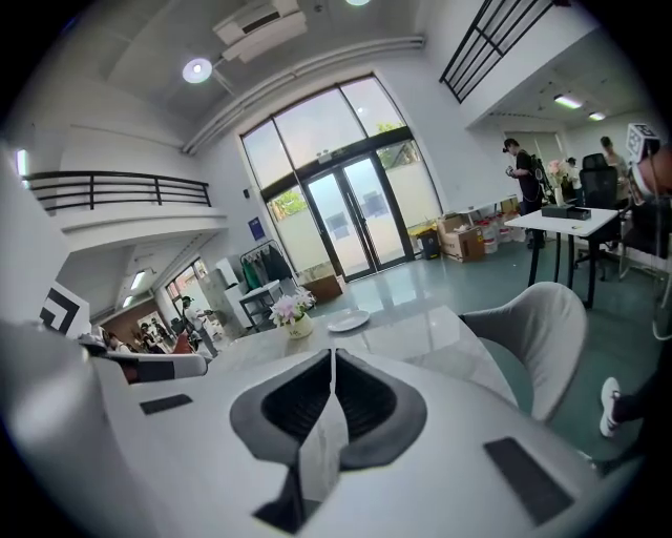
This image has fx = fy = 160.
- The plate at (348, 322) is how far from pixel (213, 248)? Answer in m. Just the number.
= 4.09
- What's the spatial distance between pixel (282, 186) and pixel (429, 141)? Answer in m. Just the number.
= 3.10
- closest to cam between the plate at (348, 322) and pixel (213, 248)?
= plate at (348, 322)
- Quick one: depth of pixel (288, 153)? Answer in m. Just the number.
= 2.87
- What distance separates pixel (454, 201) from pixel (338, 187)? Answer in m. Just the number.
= 2.27
